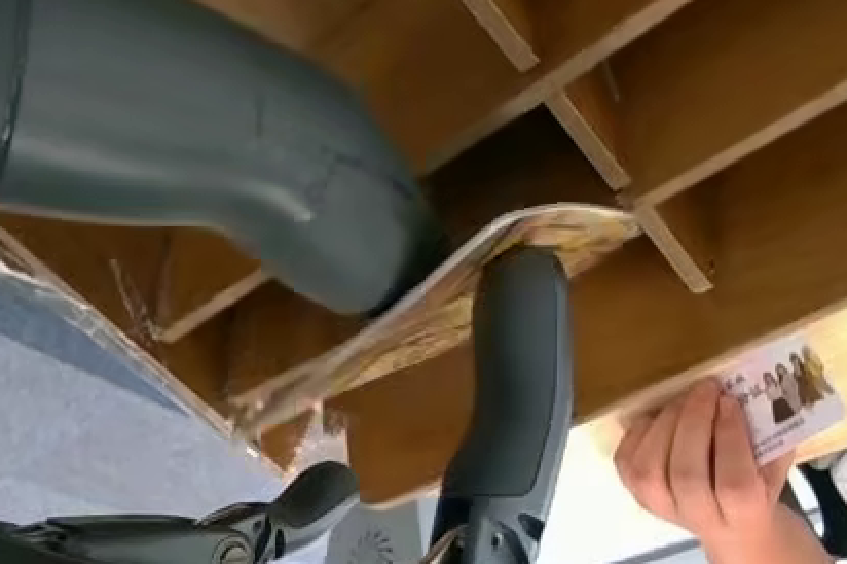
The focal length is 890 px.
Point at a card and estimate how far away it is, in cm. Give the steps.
Pixel: (778, 379)
Opposite edges: (748, 413), (827, 373)
Apparent size = sqrt((827 - 748)^2 + (413 - 373)^2) = 89 px
Actual size: about 4.8 cm
Depth = focal length * actual size / apparent size = 890 * 4.8 / 89 = 48.0 cm
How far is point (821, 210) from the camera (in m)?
0.16
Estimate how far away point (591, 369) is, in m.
0.18
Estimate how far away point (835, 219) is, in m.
0.16
